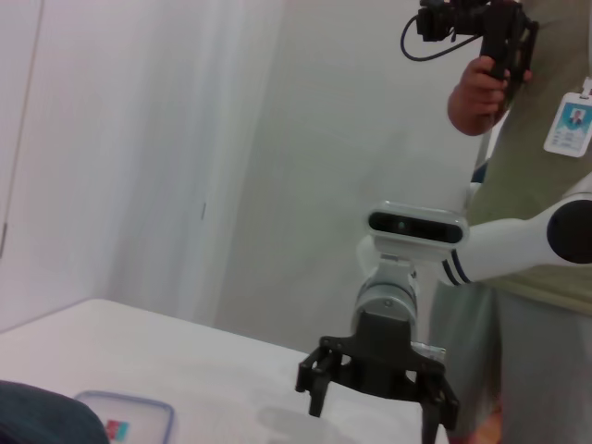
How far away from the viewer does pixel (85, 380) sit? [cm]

65.7 centimetres

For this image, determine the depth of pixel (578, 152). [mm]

862 millimetres

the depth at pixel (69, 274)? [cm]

84.2 centimetres

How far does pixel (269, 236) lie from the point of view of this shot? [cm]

171.7 centimetres

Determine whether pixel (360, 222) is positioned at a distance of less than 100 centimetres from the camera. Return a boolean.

false

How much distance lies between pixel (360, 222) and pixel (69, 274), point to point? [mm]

1034 millimetres

